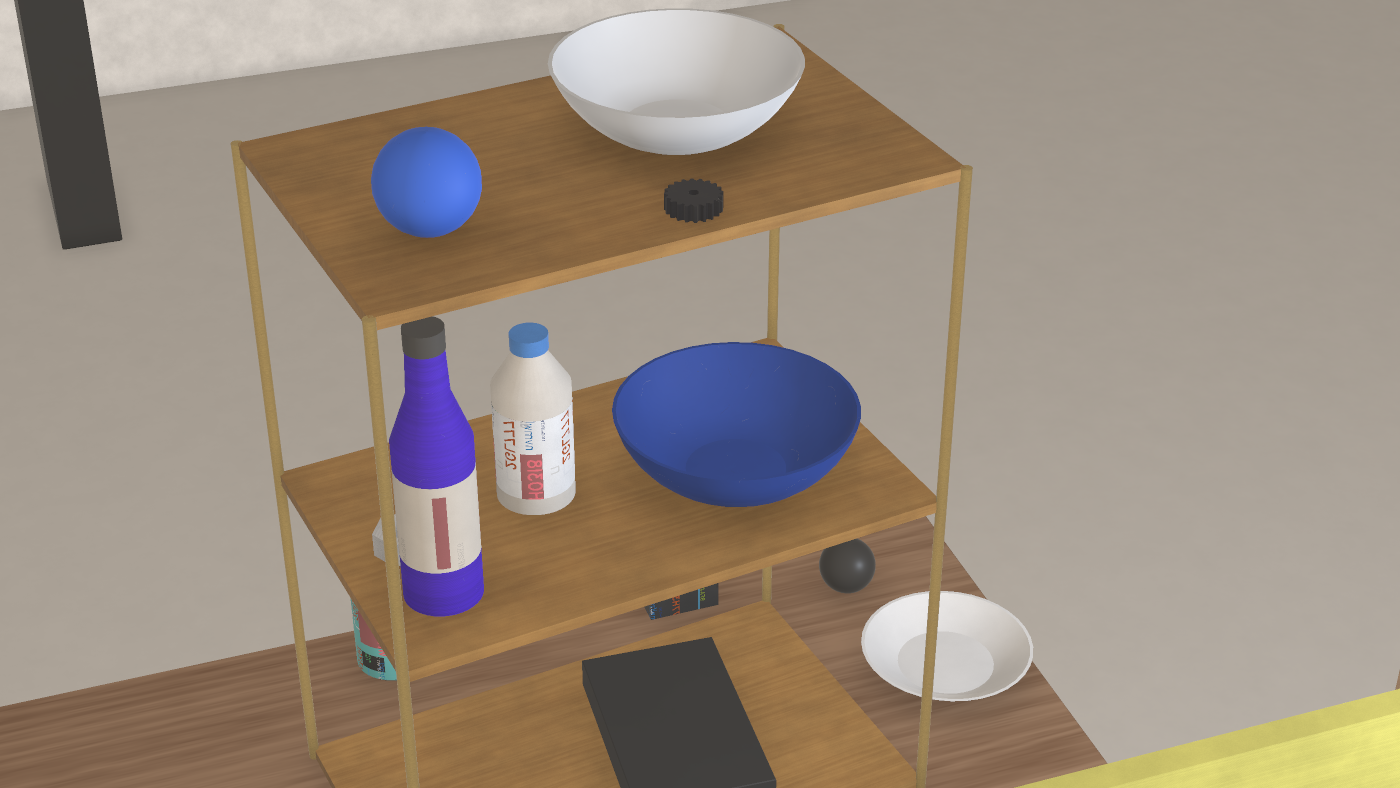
**Question:** Kindly provide the distance between the bottle at [532, 426] and the bowl at [676, 77]. Give it in m.
**Answer:** 0.29

**Question:** in the picture how much farther away pixel [1048, 658] is than the bottle at [532, 426]
Give it in m.
**Answer:** 1.76

**Question:** distance camera the ball at [847, 566]
Give it in m.
**Answer:** 2.11

**Question:** Is the gap between the camera and the bowl at [676, 77] smaller than 1 m? Answer yes or no.
**Answer:** no

**Question:** Pick the farther one: pixel [87, 491] or the plate at [964, 646].
**Answer:** pixel [87, 491]

